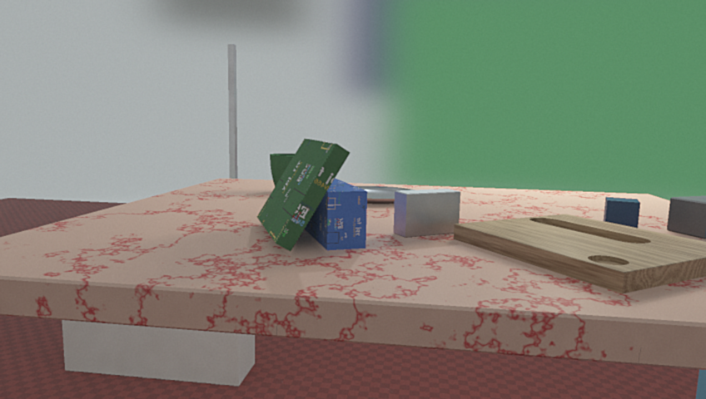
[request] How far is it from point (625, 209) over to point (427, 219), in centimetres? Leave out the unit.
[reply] 23.4
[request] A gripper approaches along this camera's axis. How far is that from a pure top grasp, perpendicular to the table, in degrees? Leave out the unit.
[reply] 81
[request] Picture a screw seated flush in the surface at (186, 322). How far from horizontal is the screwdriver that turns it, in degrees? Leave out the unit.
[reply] 0
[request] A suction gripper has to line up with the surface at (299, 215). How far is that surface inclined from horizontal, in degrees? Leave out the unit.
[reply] 89
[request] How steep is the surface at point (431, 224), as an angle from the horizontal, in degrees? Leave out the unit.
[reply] 90
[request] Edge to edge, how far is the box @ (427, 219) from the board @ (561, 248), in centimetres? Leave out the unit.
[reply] 2.1
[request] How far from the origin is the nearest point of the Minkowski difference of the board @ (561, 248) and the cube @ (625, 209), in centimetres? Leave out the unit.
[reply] 3.5
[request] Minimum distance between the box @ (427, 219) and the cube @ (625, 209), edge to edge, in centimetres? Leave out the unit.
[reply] 17.9
